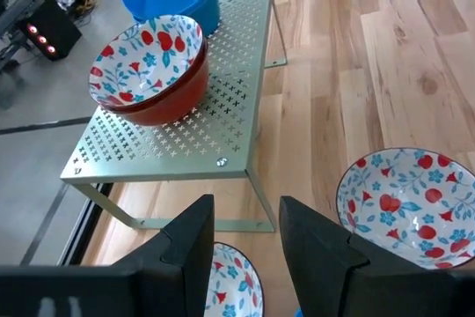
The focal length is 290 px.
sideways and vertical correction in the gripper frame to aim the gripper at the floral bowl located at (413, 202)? The gripper should go 0.178 metres right and 0.080 metres down.
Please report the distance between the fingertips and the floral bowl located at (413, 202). About 0.249 metres straight-line.
